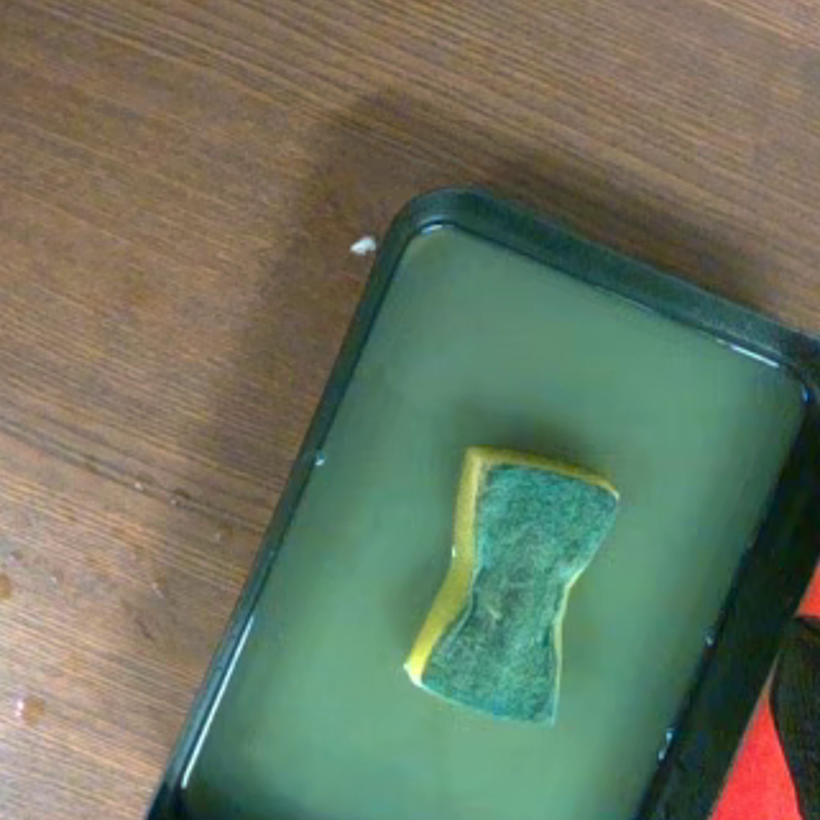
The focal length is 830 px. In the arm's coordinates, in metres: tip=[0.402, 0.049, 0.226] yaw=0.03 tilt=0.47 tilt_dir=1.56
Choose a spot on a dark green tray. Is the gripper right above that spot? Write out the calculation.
Dark green tray: at (678, 450)
Spot straight below the gripper: (357, 469)
Error right in the image ≈ 0.126 m
Error up in the image ≈ 0.008 m
Image right, in the arm's axes = (cos(yaw), sin(yaw)) = (cos(0.03), sin(0.03)) = (1.000, 0.030)
Image up, in the arm's axes = (-sin(yaw), cos(yaw)) = (-0.030, 1.000)
Move = error right × image right + error up × image up = 0.126 × (1.000, 0.030) + 0.008 × (-0.030, 1.000) = (0.126, 0.012) m
Target = tip + move = (0.402, 0.049) + (0.126, 0.012) = (0.528, 0.061) m
Length of the move = √(0.126² + 0.012²) = 0.127 m
Lined up (within 0.02 m)? 0.127 ≥ 0.02, so no
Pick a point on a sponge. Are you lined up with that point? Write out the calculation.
Sponge: at (519, 583)
Spot straight below the gripper: (357, 469)
Error right in the image ≈ 0.060 m
Error up in the image ≈ -0.039 m
Image right, in the arm's axes = (cos(yaw), sin(yaw)) = (cos(0.03), sin(0.03)) = (1.000, 0.030)
Image up, in the arm's axes = (-sin(yaw), cos(yaw)) = (-0.030, 1.000)
Move = error right × image right + error up × image up = 0.060 × (1.000, 0.030) + (-0.039) × (-0.030, 1.000) = (0.061, -0.037) m
Target = tip + move = (0.402, 0.049) + (0.061, -0.037) = (0.463, 0.012) m
Length of the move = √(0.061² + (-0.037)²) = 0.071 m
Lined up (within 0.02 m)? 0.071 ≥ 0.02, so no
